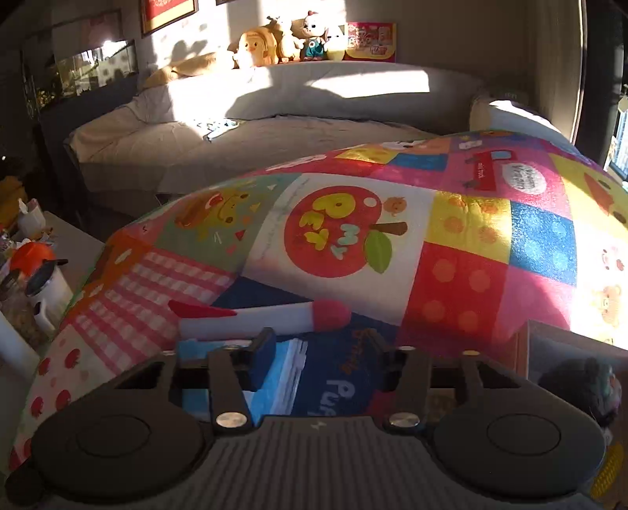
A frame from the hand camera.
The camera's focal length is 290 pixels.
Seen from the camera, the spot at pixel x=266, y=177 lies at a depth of 0.449 metres.
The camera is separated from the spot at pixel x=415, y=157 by 0.492 metres.
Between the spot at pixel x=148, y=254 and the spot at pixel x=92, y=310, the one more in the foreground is the spot at pixel x=92, y=310.
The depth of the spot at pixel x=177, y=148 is 1.111 metres.
